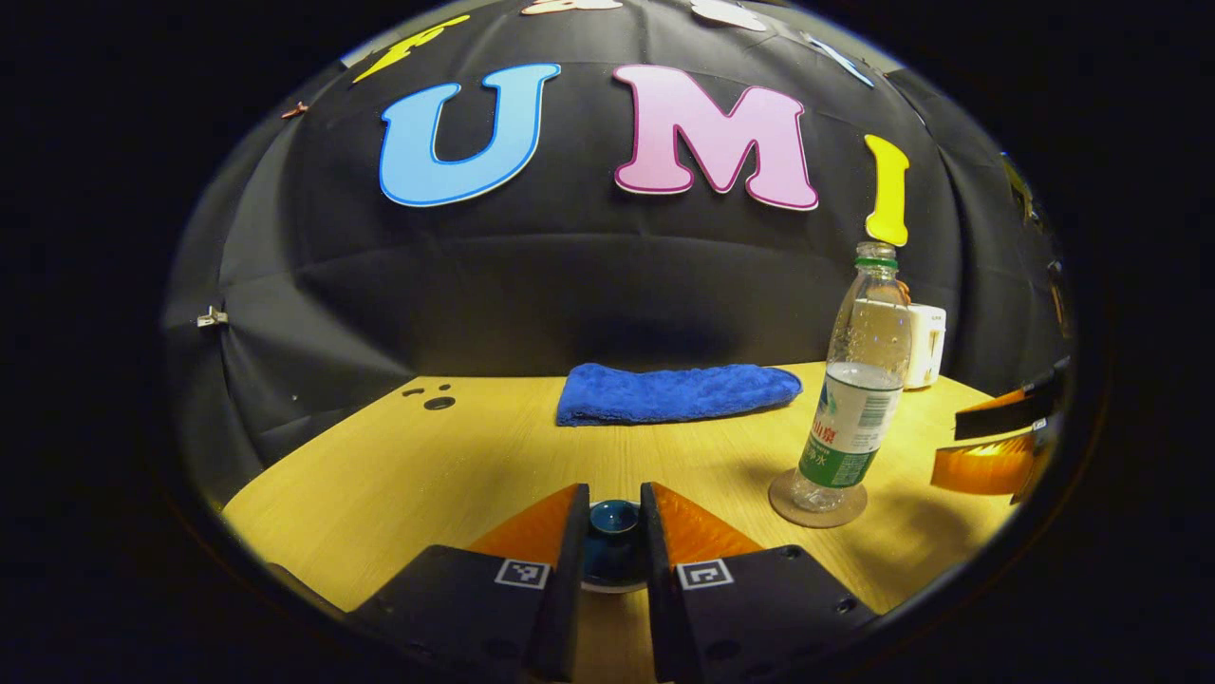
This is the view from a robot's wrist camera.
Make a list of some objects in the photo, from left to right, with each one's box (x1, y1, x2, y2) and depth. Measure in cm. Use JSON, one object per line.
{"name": "blue towel", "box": [557, 364, 802, 426], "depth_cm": 44.3}
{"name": "round wooden coaster", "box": [769, 469, 868, 528], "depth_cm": 20.9}
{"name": "clear plastic bottle", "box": [791, 242, 911, 513], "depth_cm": 13.4}

